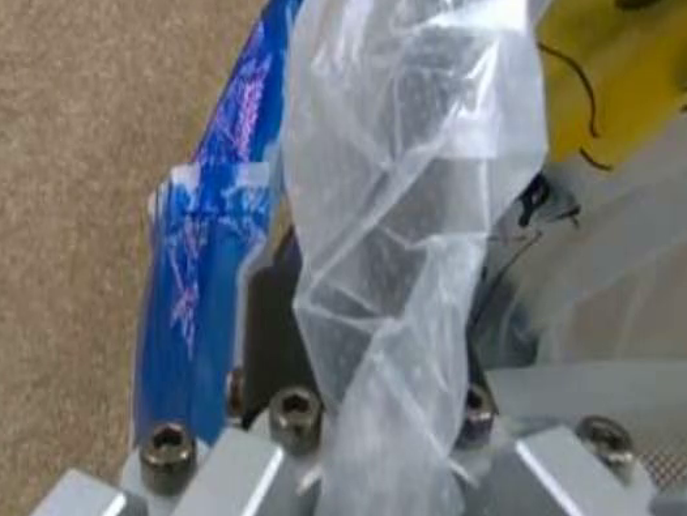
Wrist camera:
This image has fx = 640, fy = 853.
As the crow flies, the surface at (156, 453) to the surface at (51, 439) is 11 in.
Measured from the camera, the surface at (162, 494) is 4 in away.
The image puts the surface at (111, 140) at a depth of 15 in.
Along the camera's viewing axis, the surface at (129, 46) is 15 in out.
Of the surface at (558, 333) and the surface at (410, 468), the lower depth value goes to the surface at (410, 468).
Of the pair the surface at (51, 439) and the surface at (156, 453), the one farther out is the surface at (51, 439).
